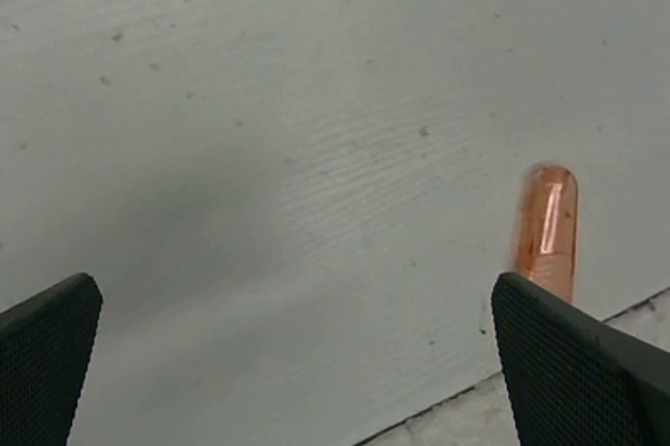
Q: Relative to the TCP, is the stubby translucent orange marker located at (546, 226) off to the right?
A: yep
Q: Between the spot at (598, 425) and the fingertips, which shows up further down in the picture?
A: the spot at (598, 425)
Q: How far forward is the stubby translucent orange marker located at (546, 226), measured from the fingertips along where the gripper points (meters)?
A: 0.100
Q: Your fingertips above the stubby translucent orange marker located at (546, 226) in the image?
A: nope
